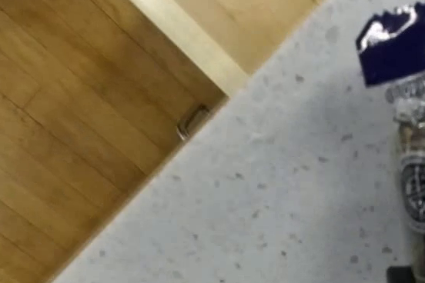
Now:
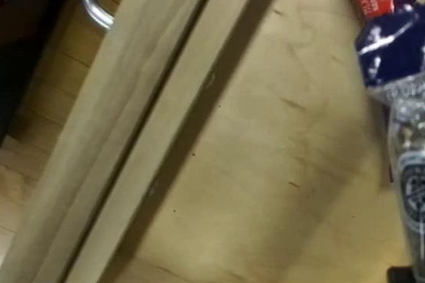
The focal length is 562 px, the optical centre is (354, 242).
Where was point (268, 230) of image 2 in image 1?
out of view
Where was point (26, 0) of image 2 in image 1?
out of view
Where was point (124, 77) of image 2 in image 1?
out of view
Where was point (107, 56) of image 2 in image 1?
out of view
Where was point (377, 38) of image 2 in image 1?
moved
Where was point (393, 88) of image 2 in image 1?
moved
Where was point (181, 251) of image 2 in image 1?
out of view
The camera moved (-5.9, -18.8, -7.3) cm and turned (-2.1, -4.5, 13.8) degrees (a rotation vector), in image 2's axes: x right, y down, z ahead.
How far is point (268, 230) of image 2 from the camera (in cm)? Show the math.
In image 1: out of view, so can't triangulate
Estimated depth ≈ 33.7 cm
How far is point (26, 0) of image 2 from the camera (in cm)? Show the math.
In image 1: out of view, so can't triangulate
Estimated depth ≈ 72.4 cm
